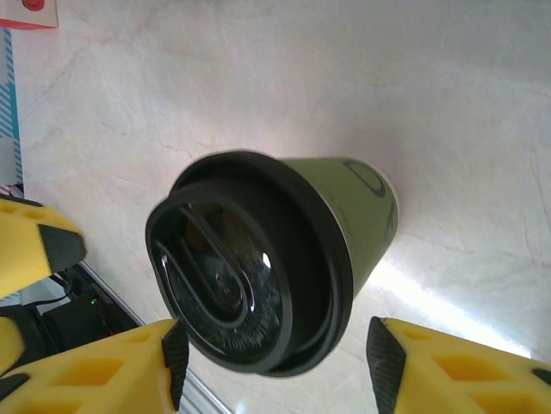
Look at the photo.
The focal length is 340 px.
The point at 89,200 lies at roughly 0.422m from the camera.
The distance of the point at 316,348 from the point at 445,272 is about 0.115m.
Measured from the camera, the point at 356,369 is 0.240m away.
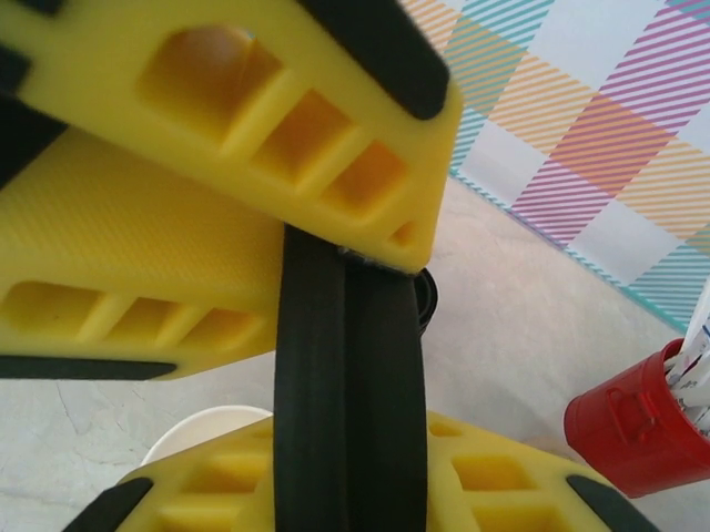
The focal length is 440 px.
The point at 280,408 lies at roughly 0.059m from the camera.
The distance of the point at 635,242 from the point at 688,298 is about 0.092m.
Measured from the camera, the point at 498,193 is 0.586m away.
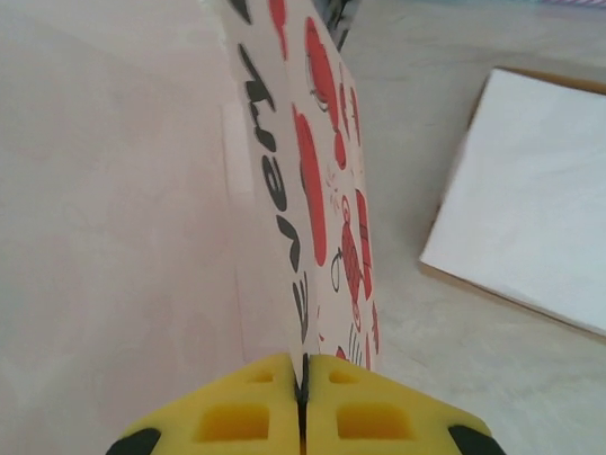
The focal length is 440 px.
The point at 76,78 lies at roughly 0.289m from the camera.
The distance of the point at 528,349 from the point at 544,206 is about 0.129m.
Measured from the camera, the point at 384,225 is 0.461m away.
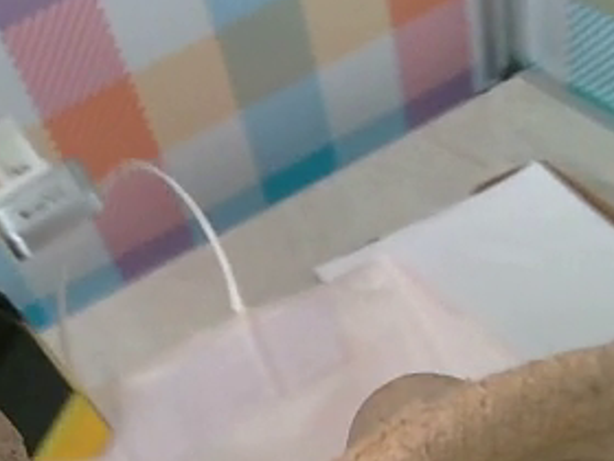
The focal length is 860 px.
The point at 406,429 lies at roughly 0.075m from the camera.
The distance of the point at 224,301 from the point at 406,429 is about 0.701m.
Measured from the camera, the point at 224,301 is 0.770m away.
